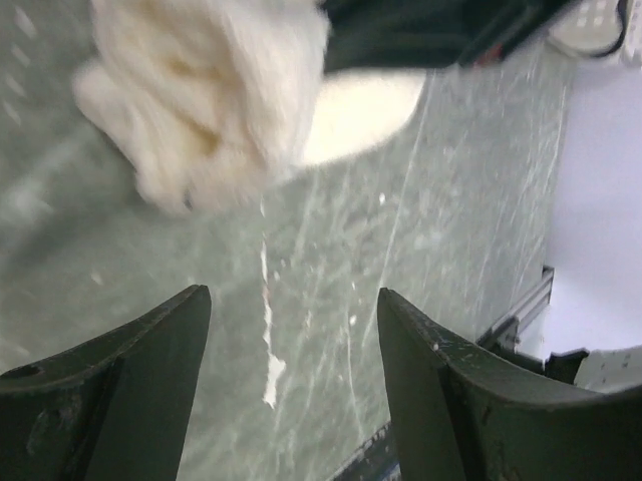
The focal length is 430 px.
Euclidean distance to the white towel at 198,89 from fingertips ... 3.0 in
